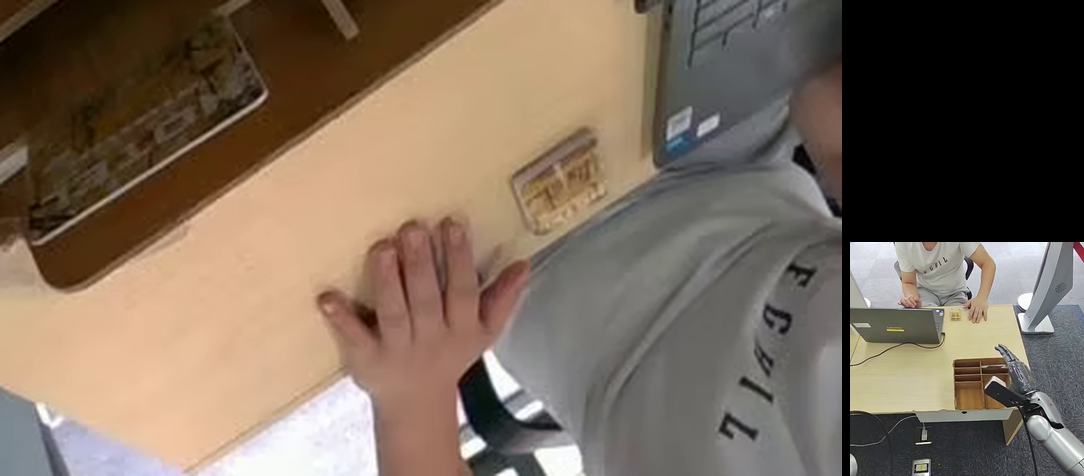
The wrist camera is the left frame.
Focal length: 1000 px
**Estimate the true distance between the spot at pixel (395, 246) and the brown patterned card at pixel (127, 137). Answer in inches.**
16.8 inches

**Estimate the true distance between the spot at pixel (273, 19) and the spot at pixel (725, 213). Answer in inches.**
35.2 inches

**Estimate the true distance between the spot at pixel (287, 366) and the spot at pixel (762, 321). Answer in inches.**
20.3 inches

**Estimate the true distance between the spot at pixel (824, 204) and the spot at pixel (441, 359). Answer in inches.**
25.6 inches

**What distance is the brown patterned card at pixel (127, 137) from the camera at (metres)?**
0.202 metres

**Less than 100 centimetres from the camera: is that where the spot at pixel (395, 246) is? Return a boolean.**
True

